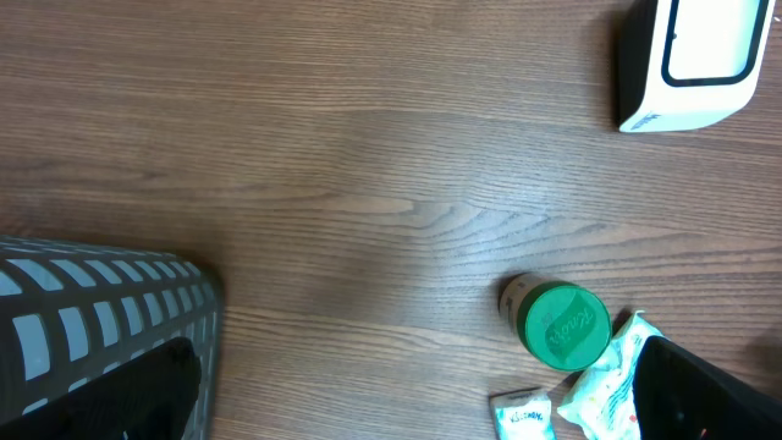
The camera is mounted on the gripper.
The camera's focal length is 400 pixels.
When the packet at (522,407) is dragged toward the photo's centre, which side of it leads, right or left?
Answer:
Left.
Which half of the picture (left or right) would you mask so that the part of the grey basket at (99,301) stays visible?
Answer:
Right.
